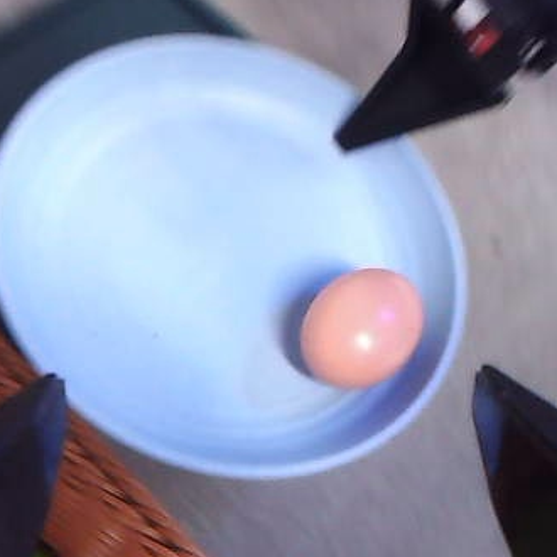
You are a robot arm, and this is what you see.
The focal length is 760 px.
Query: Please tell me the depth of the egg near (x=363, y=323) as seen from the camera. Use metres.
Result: approximately 0.309 metres
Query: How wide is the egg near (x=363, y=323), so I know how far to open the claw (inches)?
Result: approximately 2.0 inches
